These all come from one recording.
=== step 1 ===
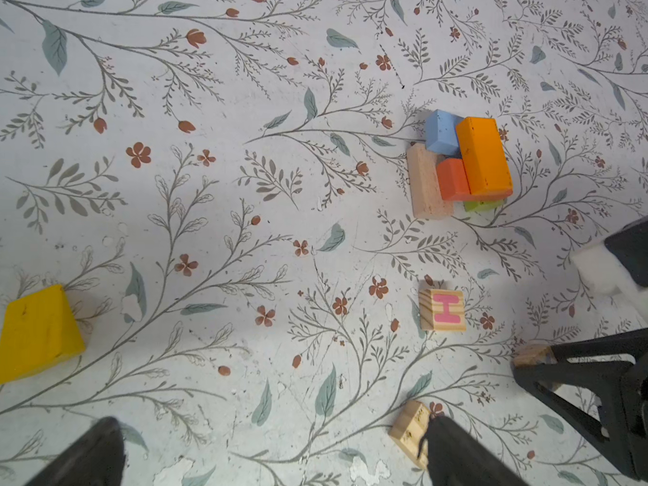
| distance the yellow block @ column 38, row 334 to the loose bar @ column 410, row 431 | 9.1 inches |
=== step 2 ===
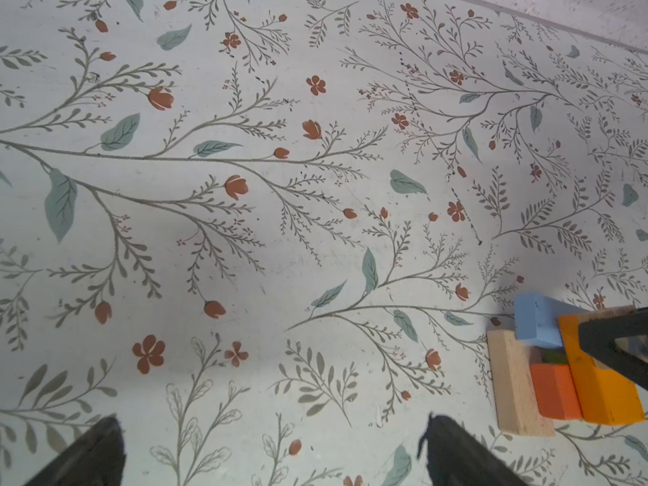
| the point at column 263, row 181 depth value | 8.4 inches |
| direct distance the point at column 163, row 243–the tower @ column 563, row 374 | 10.0 inches |
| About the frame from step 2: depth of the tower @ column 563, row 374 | 8.6 inches |
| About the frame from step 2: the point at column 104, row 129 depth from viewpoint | 7.2 inches |
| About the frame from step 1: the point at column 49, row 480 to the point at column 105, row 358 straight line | 5.2 inches |
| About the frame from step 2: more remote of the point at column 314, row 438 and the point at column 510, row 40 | the point at column 510, row 40 |
